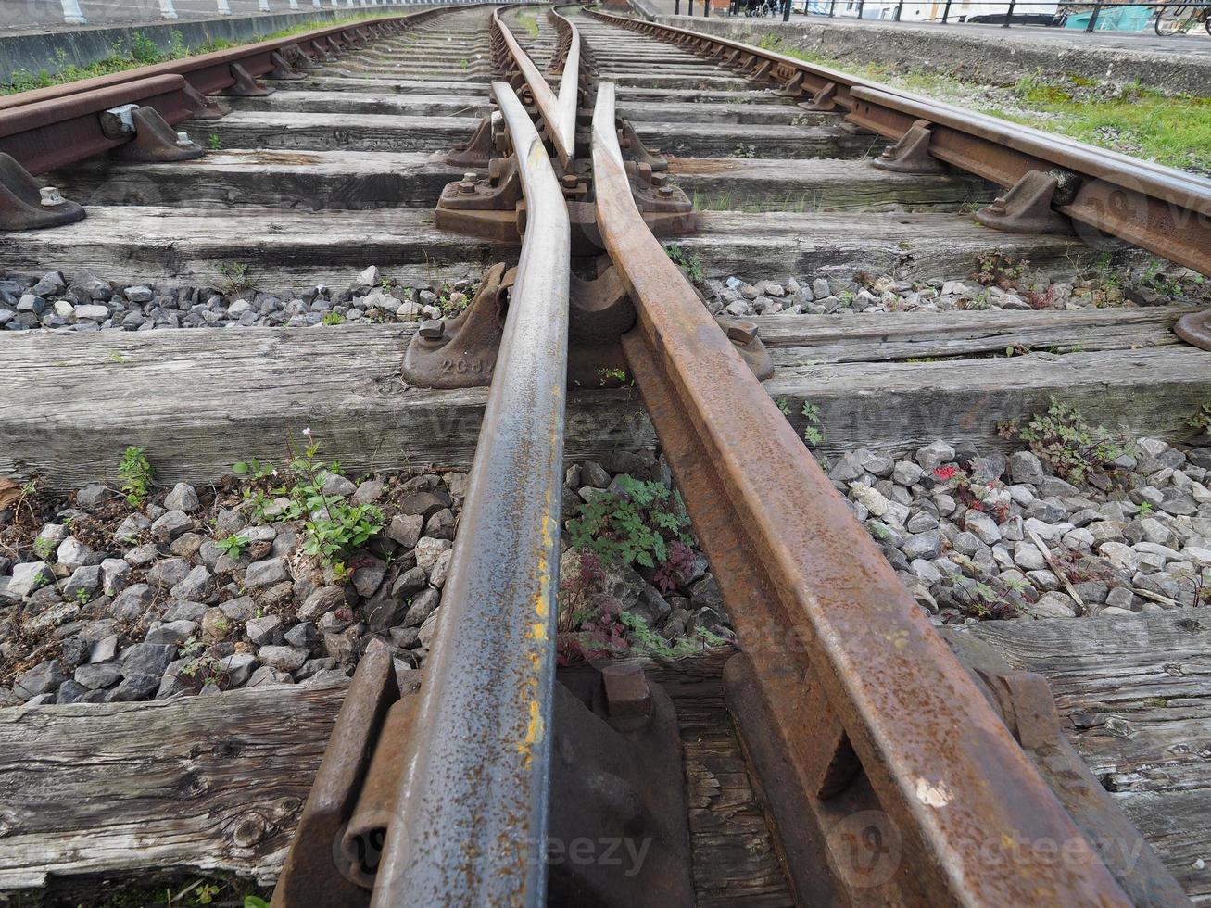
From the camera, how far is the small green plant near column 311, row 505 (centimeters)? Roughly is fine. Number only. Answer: 77
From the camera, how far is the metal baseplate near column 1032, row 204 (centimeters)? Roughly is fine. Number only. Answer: 131
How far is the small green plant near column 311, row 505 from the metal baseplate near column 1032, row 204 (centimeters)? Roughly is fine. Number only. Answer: 114
